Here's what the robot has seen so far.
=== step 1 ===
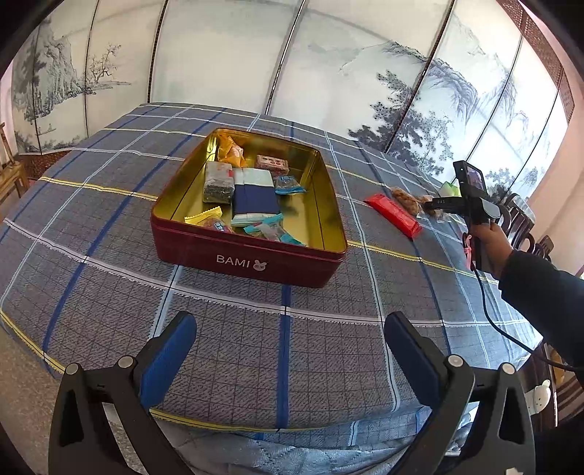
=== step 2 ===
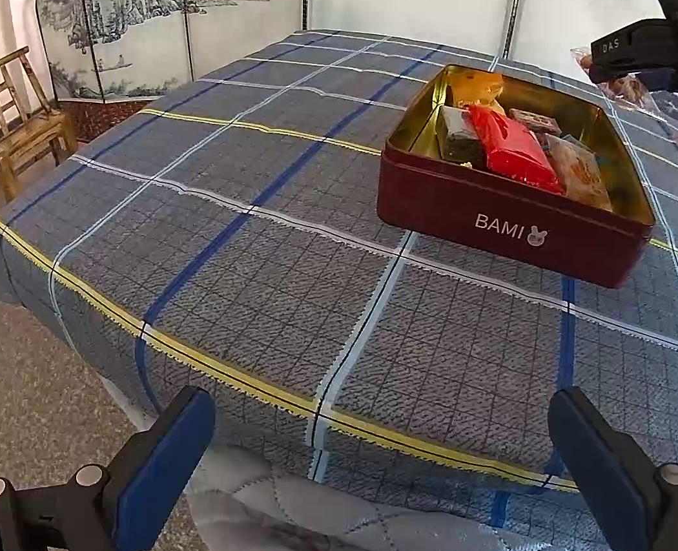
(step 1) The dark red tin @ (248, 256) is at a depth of 185 mm.
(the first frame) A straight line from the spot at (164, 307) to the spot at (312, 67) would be 822 mm long.
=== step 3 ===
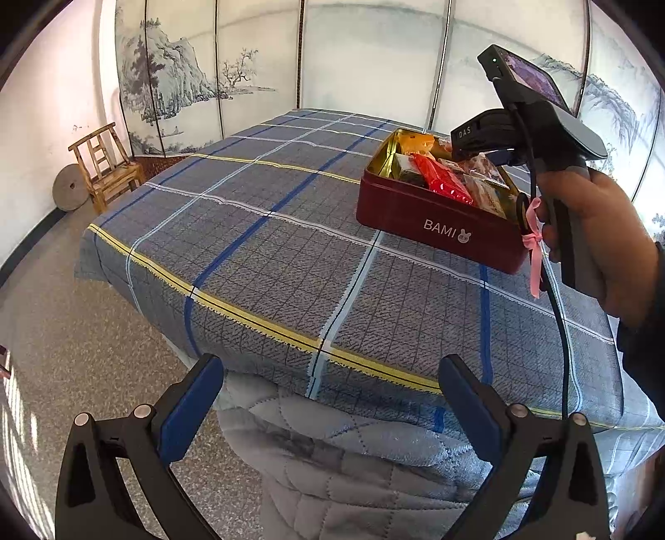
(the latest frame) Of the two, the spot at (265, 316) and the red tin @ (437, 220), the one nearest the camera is the spot at (265, 316).
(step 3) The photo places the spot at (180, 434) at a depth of 62 mm.
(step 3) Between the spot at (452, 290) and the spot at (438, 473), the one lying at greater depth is the spot at (452, 290).
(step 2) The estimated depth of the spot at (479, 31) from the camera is 724 mm.
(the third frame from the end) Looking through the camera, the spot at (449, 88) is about 566 mm away.
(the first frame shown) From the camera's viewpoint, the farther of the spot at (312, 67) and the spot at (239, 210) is the spot at (312, 67).
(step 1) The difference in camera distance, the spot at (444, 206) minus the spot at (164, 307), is 202 mm.
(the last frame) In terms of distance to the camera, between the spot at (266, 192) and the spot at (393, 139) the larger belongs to the spot at (393, 139).
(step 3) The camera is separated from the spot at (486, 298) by 184 mm.
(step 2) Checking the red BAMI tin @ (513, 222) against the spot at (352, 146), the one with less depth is the red BAMI tin @ (513, 222).
